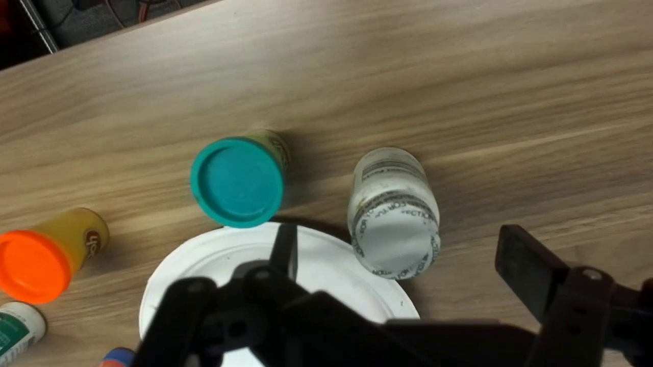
80 millimetres wide hole, the teal-lidded tub seen at [239, 183] pass or not
(Y/N)
Answer:
Y.
Which is closest to the camera between the orange-lidded tub seen at [60, 250] and the teal-lidded tub seen at [239, 183]? Answer in a sentence.
Answer:
The teal-lidded tub is the nearer one.
